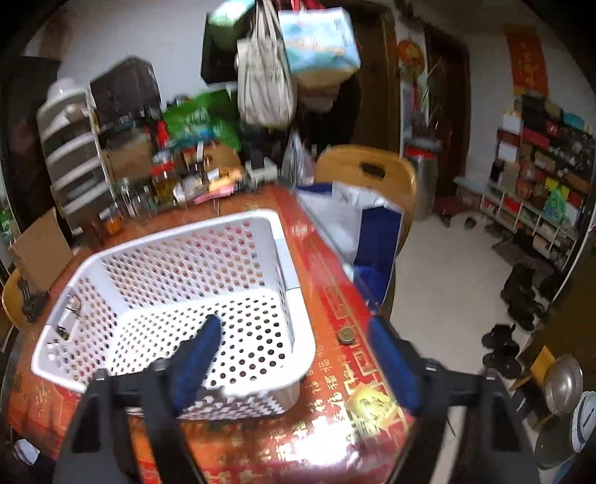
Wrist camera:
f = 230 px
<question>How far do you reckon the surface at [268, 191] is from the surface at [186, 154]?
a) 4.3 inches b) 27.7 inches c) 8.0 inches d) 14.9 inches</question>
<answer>b) 27.7 inches</answer>
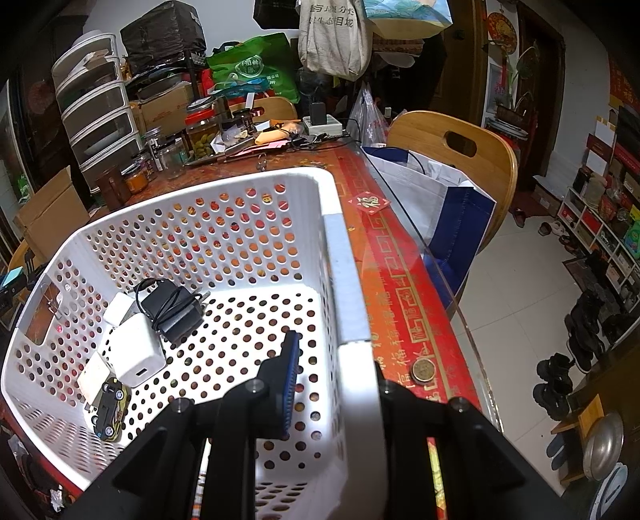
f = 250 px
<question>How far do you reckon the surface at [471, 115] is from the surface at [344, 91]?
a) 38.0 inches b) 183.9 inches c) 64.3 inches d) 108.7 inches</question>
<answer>c) 64.3 inches</answer>
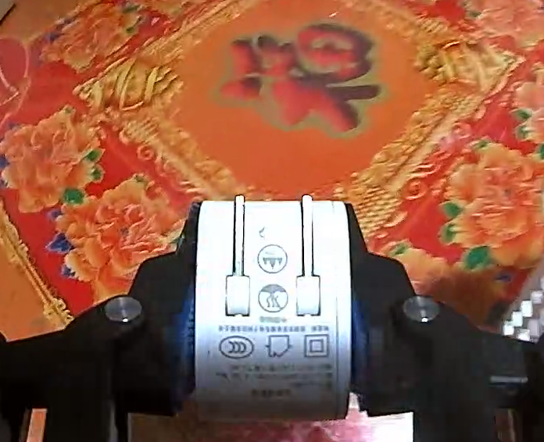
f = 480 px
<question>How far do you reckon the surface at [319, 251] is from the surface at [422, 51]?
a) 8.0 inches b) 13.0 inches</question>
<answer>b) 13.0 inches</answer>
